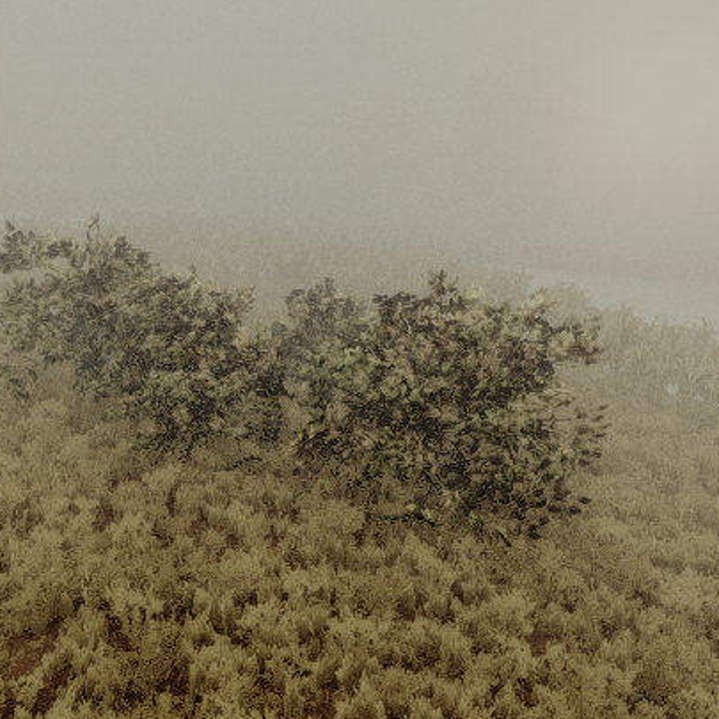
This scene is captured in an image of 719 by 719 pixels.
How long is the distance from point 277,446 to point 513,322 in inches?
197

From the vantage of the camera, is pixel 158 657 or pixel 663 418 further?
pixel 663 418

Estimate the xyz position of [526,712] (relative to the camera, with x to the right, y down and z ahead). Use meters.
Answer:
(1.51, 3.28, 5.75)

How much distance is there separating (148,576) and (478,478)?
15.0ft

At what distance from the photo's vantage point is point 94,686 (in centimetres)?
493

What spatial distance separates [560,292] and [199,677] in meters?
23.5

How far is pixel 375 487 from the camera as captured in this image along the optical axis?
928 cm

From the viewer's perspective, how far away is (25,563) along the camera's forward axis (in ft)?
19.5

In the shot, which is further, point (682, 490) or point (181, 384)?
point (682, 490)

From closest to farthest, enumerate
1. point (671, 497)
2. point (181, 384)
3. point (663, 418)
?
point (181, 384), point (671, 497), point (663, 418)

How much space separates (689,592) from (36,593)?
23.5ft

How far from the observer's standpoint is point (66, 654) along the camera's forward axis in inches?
214

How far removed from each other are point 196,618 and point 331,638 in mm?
1422

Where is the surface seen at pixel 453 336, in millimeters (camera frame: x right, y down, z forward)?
(1195, -327, 7746)

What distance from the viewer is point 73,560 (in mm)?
6522

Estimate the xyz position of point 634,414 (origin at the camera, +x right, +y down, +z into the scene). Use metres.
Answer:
(6.22, 1.22, 14.11)

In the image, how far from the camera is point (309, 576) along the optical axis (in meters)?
6.99

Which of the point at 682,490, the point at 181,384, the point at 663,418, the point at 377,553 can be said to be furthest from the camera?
the point at 663,418

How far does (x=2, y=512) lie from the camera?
7.18 m

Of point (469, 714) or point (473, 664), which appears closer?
point (469, 714)

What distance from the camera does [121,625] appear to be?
239 inches
